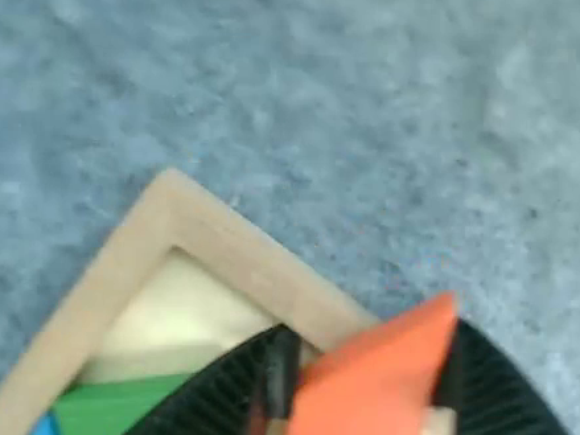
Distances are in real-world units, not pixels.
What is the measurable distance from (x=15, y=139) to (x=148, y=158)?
25 millimetres

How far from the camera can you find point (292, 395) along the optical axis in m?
0.111

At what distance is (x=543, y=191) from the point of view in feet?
0.367

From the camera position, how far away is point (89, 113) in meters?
0.118

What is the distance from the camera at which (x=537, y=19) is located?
10.4 cm

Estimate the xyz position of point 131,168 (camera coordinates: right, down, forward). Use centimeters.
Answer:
(-3.0, -0.9, 11.9)

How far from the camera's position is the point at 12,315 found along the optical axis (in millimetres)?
130

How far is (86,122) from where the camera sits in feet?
0.388

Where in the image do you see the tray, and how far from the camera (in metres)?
(231,241), 0.119 metres

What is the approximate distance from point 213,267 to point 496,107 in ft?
0.206

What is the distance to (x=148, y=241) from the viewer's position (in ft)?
0.393

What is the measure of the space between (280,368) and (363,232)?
31 millimetres

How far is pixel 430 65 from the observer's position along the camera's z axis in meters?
0.109

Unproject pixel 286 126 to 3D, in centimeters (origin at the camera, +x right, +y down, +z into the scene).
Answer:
(-0.1, -1.7, 11.4)

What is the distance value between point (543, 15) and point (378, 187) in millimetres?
43
